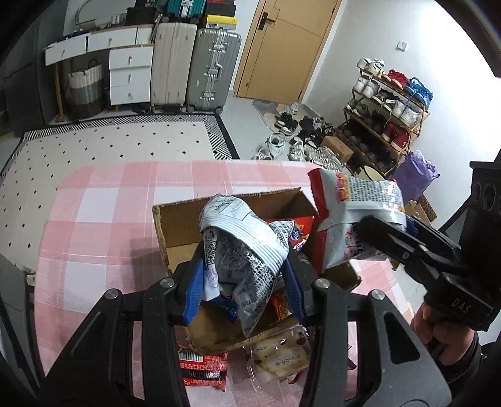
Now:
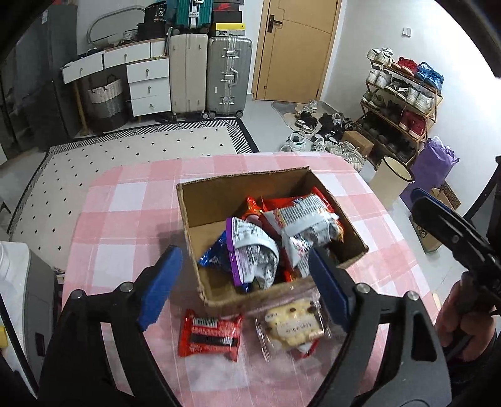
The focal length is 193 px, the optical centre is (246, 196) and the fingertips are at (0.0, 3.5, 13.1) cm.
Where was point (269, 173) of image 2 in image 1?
[259, 195]
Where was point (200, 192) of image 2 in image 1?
[180, 214]
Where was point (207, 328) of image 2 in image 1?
[193, 362]
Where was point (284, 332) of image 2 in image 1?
[273, 365]
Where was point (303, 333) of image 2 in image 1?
[292, 365]
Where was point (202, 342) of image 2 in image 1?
[189, 377]
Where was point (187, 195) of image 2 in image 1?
[165, 216]
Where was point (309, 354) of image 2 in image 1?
[297, 380]
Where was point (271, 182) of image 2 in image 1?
[259, 204]
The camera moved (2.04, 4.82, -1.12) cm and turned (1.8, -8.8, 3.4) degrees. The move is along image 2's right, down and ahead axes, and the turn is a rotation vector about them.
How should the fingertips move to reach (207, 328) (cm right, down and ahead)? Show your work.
Same point in image 1: (193, 362)
Lens distortion: too large to triangulate
Estimated depth ≈ 23.0 cm
Right of the camera ≈ -5.7 cm
Down from the camera ≈ 19.3 cm
From the fingertips = (right, down, depth) − fingertips = (-5.7, 19.3, 23.0) − (0.0, 3.5, 13.1) = (-5.7, 15.8, 9.9) cm
If I closed now, would that point be between the fingertips? no
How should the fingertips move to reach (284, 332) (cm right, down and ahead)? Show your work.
Same point in image 1: (273, 365)
Lens distortion: too large to triangulate
Estimated depth ≈ 21.5 cm
Right of the camera ≈ 5.3 cm
Down from the camera ≈ 19.0 cm
From the fingertips = (right, down, depth) − fingertips = (5.3, 19.0, 21.5) − (0.0, 3.5, 13.1) = (5.3, 15.5, 8.4) cm
If I closed now, would that point be between the fingertips? no
